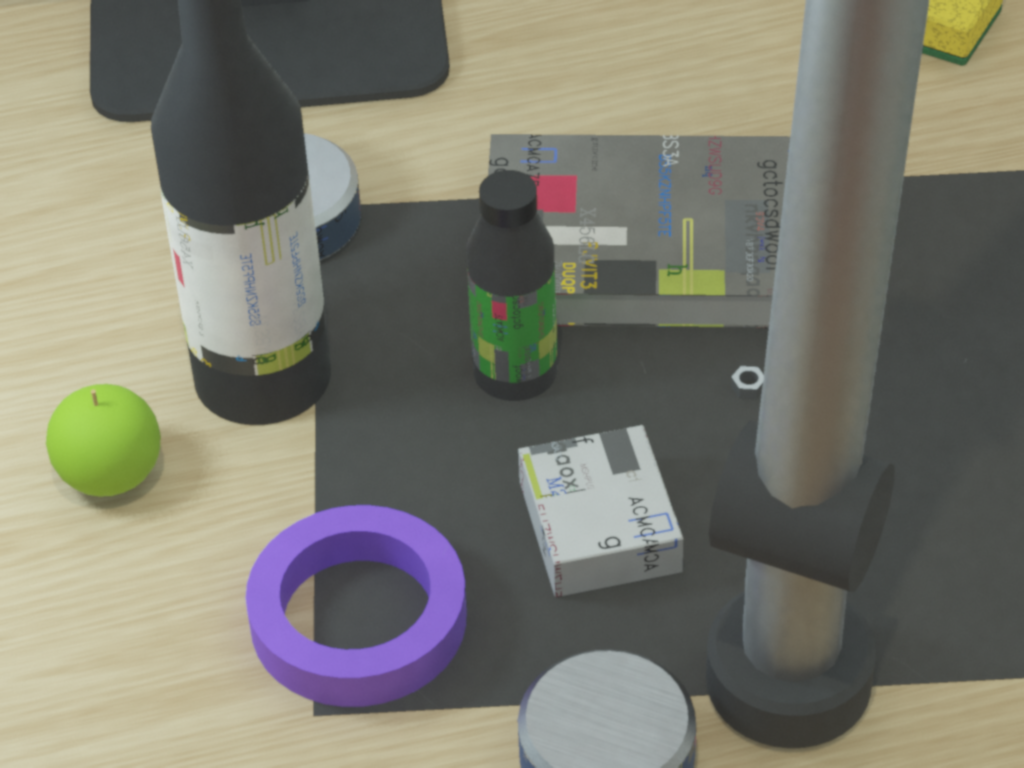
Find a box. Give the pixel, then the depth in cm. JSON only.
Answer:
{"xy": [600, 511], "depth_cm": 137.9}

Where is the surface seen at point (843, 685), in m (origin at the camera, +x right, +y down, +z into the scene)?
(0.158, 0.144, 1.292)

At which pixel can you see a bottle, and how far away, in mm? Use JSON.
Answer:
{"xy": [512, 290], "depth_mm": 1408}

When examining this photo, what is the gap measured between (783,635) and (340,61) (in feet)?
1.798

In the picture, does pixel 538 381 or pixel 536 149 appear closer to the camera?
pixel 538 381

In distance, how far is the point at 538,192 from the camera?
5.067ft

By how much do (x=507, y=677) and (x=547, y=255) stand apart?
0.223m

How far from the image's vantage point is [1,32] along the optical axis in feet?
5.567

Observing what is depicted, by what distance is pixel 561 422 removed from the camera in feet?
4.787

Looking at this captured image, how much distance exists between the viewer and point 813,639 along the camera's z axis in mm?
1272

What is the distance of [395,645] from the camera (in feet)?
4.363

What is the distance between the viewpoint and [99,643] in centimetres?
136.7

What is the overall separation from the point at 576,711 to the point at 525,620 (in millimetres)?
93

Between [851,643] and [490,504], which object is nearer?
[851,643]

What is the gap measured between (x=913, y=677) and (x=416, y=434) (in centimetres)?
30.1

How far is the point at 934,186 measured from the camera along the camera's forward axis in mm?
1576

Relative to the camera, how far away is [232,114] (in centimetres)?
131.6

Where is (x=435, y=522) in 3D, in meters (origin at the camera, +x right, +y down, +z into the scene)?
(-0.040, 0.072, 1.414)

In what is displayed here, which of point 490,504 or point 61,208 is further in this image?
point 61,208
